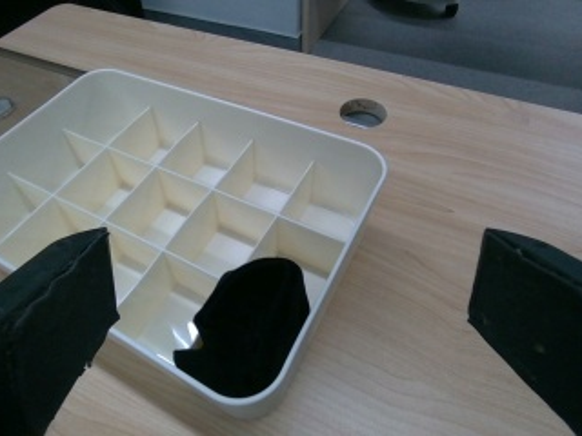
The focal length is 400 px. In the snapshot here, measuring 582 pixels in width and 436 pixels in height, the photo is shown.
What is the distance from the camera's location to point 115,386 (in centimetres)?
25.9

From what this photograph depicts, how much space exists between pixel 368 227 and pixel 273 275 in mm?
144

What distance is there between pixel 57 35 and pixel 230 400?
0.614 metres

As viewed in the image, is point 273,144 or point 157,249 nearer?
point 157,249

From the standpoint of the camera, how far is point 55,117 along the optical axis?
1.113ft

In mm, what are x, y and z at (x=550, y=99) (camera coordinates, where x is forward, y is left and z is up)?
(1284, -795, 368)

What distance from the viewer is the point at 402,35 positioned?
5.002 ft

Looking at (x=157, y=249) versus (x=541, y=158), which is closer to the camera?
(x=157, y=249)

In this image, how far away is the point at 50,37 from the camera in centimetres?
56.0

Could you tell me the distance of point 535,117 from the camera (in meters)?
0.428

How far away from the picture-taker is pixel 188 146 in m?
0.350

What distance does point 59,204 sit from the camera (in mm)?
305

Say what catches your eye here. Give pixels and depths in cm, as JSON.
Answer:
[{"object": "tray", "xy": [368, 164], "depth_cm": 29.7}]

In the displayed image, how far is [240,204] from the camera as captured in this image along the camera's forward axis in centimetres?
29.8

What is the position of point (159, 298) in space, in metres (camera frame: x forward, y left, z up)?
(0.285, 0.098, -0.060)

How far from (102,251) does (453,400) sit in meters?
0.252

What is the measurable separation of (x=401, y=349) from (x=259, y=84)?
1.110 feet

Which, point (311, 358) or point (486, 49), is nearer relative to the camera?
point (311, 358)
